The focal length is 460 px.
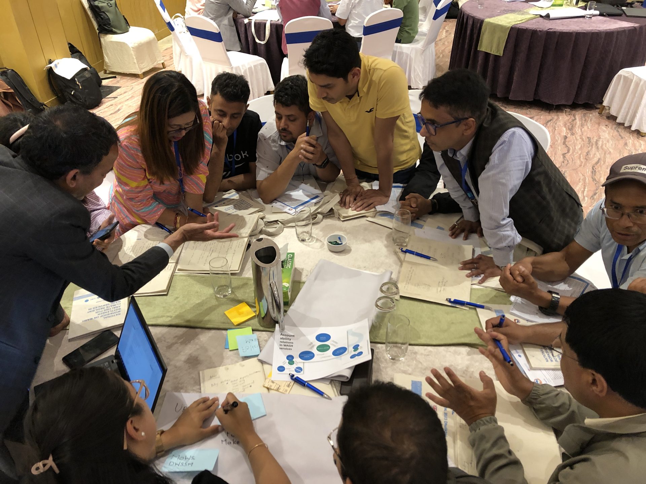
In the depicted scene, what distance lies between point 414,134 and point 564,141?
2.58 metres

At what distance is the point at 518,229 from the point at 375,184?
78cm

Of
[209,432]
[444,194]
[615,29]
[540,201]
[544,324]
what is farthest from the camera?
[615,29]

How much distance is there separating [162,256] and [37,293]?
1.24ft

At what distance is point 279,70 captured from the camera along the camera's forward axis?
16.4 feet

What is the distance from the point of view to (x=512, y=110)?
4898 millimetres

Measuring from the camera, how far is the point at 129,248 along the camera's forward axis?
1.88m

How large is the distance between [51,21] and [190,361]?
5.40 metres

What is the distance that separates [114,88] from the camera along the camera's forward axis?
578cm

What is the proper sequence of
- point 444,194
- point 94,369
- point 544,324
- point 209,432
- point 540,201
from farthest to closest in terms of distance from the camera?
point 444,194 → point 540,201 → point 544,324 → point 209,432 → point 94,369

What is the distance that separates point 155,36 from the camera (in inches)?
281

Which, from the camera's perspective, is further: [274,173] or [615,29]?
[615,29]

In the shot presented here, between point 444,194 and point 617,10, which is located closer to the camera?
point 444,194

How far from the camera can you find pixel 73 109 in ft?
4.27

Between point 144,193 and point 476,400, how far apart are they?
152cm

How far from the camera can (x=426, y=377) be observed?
128 centimetres

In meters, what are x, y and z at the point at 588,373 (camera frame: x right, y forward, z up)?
(0.60, 1.03, -0.30)

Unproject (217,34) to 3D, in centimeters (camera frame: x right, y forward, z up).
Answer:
(-92, 401, 182)

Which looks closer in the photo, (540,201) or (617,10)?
(540,201)

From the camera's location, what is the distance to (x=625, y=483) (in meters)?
0.91

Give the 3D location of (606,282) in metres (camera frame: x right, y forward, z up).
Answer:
(1.29, 2.09, -0.19)

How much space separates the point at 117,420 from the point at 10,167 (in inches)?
30.7

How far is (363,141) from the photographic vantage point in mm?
2363
